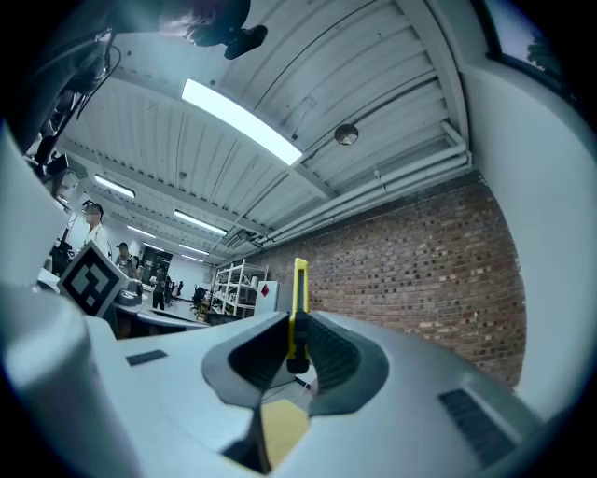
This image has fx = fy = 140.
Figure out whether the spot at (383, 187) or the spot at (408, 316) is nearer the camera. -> the spot at (408, 316)
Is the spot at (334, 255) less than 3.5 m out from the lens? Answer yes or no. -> yes
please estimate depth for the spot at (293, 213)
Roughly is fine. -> 2.7 m
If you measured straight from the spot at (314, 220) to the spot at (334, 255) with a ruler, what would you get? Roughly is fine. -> 0.6 m
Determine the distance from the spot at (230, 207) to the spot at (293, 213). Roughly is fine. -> 1.3 m
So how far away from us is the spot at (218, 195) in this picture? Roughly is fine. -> 2.3 m
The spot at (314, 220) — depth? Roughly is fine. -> 2.1 m
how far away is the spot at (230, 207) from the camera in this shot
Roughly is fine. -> 2.6 m
